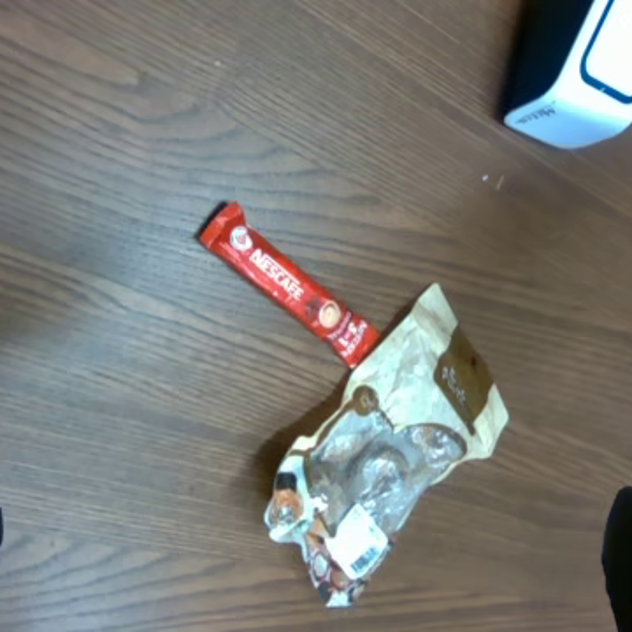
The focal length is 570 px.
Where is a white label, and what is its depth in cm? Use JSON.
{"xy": [359, 543], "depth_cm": 41.7}
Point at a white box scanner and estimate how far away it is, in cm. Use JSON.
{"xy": [597, 43], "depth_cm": 39.6}
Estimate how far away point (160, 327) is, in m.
0.36
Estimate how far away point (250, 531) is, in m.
0.41
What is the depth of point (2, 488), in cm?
33.4
